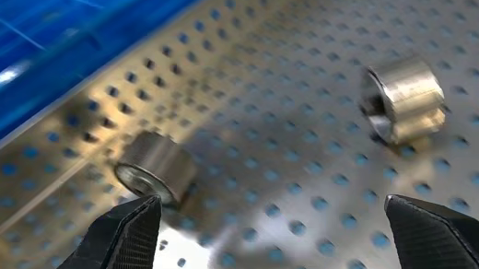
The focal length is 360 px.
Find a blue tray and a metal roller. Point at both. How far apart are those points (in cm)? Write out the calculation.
Blue tray: at (83, 6), depth ≈ 33.8 cm
Metal roller: at (155, 166), depth ≈ 17.2 cm
Gap in the image plane ≈ 18.5 cm
Depth gap = 33.8 - 17.2 = 16.6 cm
Total distance = √(gap in the image plane² + depth gap²) = √(18.5² + 16.6²) = 24.9 cm
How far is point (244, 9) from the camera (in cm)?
26.5
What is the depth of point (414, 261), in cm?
8.7
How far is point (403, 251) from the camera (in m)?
0.093
